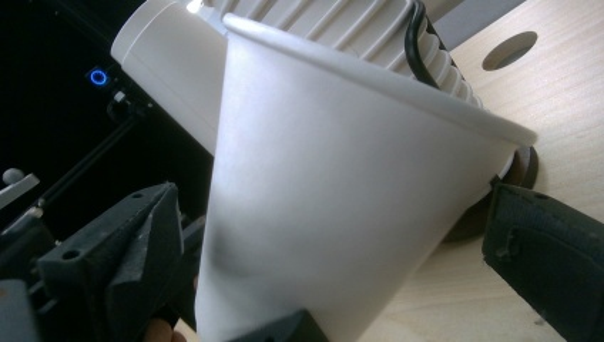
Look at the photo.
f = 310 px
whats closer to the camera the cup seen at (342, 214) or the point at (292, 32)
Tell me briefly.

The cup seen at (342, 214), by the look of it.

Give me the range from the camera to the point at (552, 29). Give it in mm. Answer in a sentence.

It's about 283 mm away.

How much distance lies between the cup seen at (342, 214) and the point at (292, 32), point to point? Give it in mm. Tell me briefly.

Around 124 mm.

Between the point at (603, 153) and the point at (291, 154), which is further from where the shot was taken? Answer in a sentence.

The point at (603, 153), it's more distant.

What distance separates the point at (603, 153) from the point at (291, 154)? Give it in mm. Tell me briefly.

Close to 209 mm.

